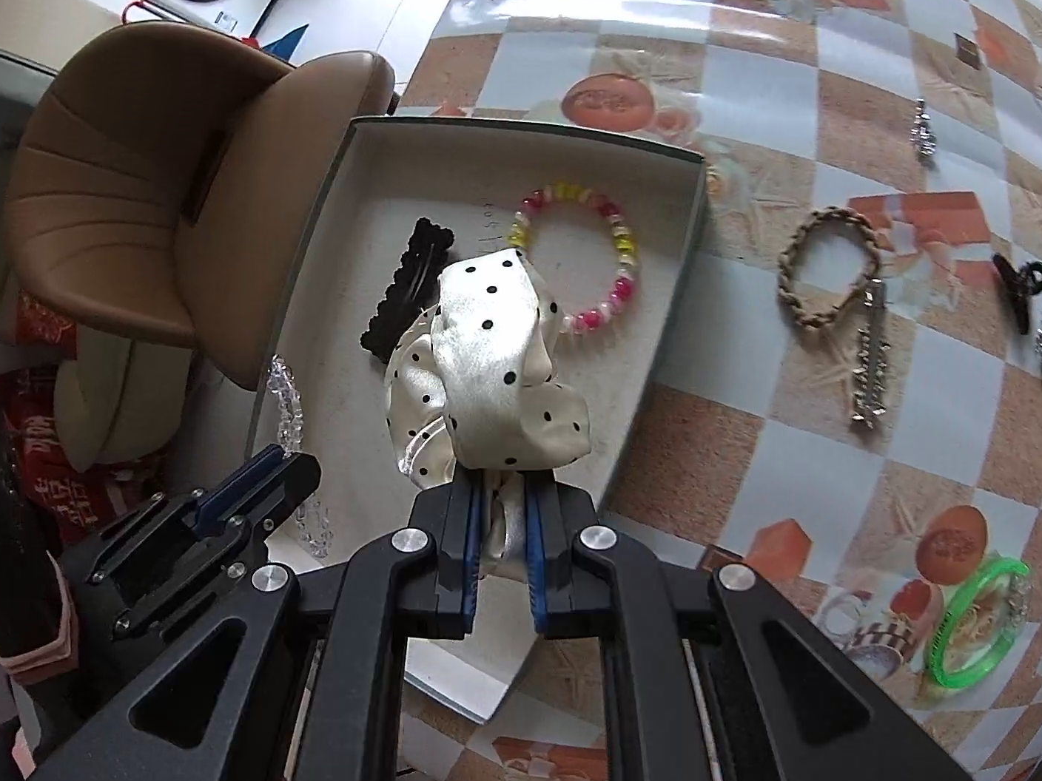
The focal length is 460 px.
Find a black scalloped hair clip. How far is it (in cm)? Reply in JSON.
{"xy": [411, 277], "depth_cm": 24.7}
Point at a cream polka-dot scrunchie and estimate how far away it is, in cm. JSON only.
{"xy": [496, 366], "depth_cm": 9.8}
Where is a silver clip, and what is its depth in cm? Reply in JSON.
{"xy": [874, 366], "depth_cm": 15.0}
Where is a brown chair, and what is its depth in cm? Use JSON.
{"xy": [163, 218], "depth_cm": 65.5}
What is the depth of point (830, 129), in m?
0.17
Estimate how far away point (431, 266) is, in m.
0.24
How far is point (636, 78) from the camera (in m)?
0.21
